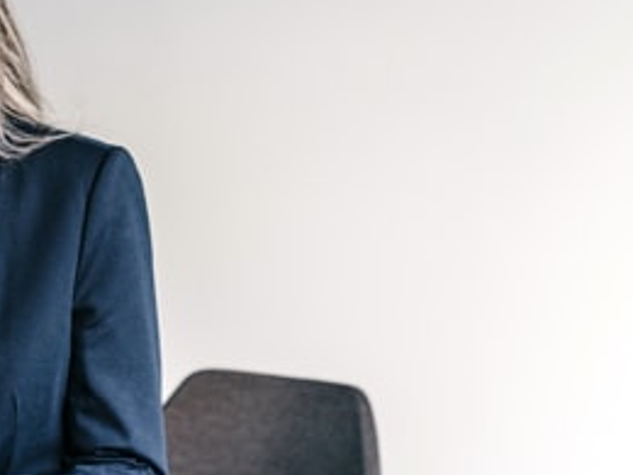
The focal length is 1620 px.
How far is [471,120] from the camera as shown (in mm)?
4000

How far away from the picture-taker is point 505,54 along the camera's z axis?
3.94 metres

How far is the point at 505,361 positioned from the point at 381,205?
531 mm

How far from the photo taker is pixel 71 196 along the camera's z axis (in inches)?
66.5

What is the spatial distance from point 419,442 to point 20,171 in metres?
2.53

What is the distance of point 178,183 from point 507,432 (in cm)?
125

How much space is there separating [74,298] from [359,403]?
39.2 inches

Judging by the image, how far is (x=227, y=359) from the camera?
4.51m

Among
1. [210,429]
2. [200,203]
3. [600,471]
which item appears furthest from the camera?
[200,203]

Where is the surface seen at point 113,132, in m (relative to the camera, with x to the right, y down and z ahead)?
(-0.60, -0.31, 4.78)

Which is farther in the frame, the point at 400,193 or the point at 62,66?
the point at 62,66

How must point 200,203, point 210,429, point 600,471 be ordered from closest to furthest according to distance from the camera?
point 210,429, point 600,471, point 200,203

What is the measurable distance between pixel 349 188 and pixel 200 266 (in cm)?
57

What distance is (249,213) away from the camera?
445cm

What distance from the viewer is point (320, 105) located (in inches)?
169

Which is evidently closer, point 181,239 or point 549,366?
point 549,366

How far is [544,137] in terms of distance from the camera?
3874mm

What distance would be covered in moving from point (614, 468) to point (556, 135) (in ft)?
2.63

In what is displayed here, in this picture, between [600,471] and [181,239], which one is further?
[181,239]

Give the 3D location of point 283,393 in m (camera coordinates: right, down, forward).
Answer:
(-0.05, 0.26, 2.69)

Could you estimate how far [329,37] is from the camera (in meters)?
4.26

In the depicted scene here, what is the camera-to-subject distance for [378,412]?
13.7 feet

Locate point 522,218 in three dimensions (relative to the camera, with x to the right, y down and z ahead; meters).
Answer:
(0.50, -0.05, 3.92)
